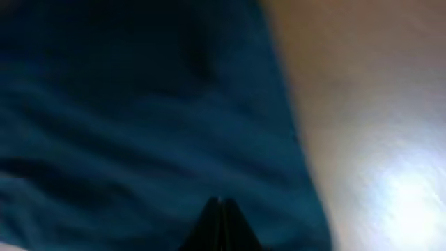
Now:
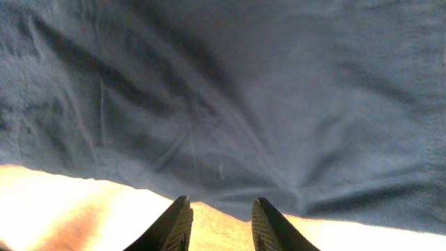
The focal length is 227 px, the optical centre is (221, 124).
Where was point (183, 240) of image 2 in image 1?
on the gripper
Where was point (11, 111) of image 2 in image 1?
out of view
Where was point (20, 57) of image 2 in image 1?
out of view
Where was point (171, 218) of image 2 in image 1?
on the gripper
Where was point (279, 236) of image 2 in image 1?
on the gripper
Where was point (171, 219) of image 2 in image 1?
on the gripper
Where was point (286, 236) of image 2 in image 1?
on the gripper
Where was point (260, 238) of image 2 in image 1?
on the gripper
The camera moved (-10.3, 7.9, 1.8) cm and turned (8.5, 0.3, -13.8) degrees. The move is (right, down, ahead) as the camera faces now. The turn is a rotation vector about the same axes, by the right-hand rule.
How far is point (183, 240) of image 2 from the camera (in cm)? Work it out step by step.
In image 1: it moves with the camera, so can't triangulate
Depth ~ 8.8 cm
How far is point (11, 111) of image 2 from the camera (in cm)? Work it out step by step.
In image 1: out of view, so can't triangulate
Depth ~ 32.2 cm
